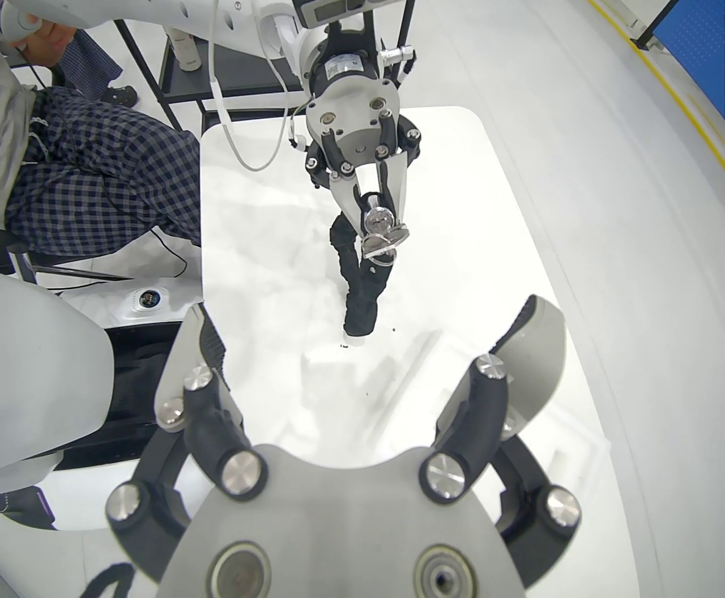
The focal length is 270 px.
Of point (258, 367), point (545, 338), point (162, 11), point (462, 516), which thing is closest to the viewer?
point (462, 516)

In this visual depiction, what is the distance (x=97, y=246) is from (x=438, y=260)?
747mm

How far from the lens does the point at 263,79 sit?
0.886 meters

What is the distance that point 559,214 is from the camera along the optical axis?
129.7cm

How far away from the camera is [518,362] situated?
0.078 meters

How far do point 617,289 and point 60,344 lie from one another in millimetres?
1825

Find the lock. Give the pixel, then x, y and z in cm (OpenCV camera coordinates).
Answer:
(379,220), at (1.8, -4.5, 17.6)

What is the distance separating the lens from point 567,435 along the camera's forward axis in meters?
0.377

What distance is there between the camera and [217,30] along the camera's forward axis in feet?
0.825

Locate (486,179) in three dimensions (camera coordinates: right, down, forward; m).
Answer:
(0.281, -0.228, 0.546)

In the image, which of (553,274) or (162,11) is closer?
(162,11)

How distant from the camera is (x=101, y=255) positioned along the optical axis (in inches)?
24.50

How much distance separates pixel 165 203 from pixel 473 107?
1692 mm

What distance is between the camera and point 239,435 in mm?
68

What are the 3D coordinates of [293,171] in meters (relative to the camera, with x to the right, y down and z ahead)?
(-0.112, -0.227, 0.516)

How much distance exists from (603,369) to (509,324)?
1.045 m

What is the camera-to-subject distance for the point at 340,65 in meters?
0.211

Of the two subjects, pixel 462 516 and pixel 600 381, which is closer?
pixel 462 516
